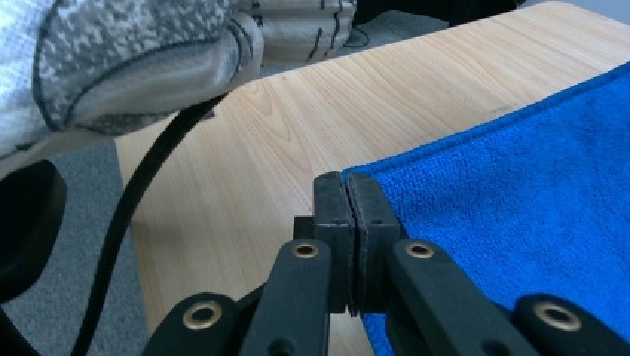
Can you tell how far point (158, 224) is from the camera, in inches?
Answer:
Approximately 8.4 in.
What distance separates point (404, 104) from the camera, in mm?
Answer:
About 299 mm from the camera.
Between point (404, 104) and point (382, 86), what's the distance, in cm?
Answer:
Close to 3.4 cm.
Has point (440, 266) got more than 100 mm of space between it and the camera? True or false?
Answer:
False
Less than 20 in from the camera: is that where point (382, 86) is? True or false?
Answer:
True
